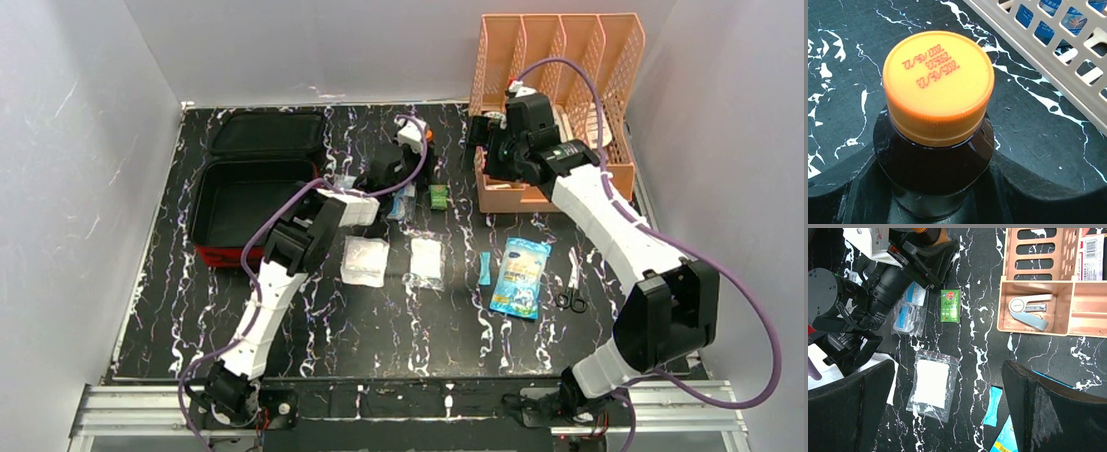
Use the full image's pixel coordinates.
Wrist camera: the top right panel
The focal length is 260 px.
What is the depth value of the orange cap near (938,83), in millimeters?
68 millimeters

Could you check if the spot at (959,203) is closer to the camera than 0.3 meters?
yes

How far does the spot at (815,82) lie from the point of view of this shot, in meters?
0.169 meters

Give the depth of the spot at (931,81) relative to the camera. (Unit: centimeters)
6.8 centimeters

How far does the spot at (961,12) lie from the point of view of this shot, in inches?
9.0 inches

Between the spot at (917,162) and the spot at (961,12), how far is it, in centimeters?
18.1 centimeters

